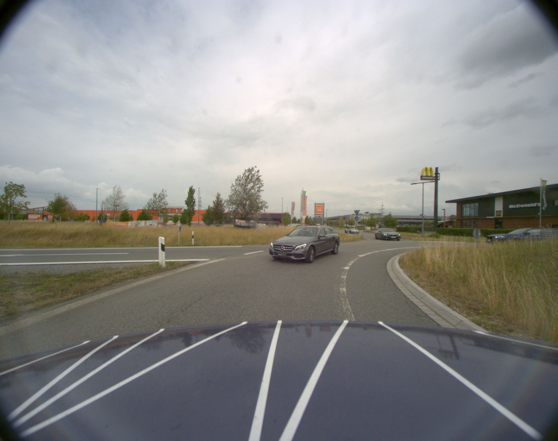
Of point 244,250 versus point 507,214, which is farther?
point 507,214

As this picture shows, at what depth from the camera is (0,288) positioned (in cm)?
510

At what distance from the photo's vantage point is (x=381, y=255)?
33.0 ft

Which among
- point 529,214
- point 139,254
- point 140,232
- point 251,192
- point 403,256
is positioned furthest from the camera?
point 529,214

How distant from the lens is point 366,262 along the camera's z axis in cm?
817

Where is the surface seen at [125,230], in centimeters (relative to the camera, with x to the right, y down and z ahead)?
(-1553, 81, 1964)

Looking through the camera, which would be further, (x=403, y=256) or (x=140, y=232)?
(x=140, y=232)

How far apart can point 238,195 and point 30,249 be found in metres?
20.9

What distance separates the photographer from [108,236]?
1776 cm

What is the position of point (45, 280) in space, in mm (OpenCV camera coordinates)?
(-6679, 1659, 5589)

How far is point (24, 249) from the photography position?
12.4 m

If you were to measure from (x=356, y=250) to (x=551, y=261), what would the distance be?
24.8ft

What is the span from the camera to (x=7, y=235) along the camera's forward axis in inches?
671

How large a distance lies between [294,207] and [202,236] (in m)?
51.7

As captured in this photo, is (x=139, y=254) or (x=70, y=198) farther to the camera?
(x=70, y=198)

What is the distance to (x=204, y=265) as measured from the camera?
25.8 ft

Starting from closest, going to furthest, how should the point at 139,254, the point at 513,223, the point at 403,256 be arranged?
the point at 403,256 < the point at 139,254 < the point at 513,223

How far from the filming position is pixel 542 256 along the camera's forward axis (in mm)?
5921

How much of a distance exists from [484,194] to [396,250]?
53889 mm

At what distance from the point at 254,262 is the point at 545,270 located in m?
8.60

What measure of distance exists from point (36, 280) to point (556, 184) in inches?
2395

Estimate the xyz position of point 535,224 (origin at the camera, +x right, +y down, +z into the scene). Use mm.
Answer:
(48796, 353, 37480)

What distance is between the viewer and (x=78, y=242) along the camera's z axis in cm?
1645
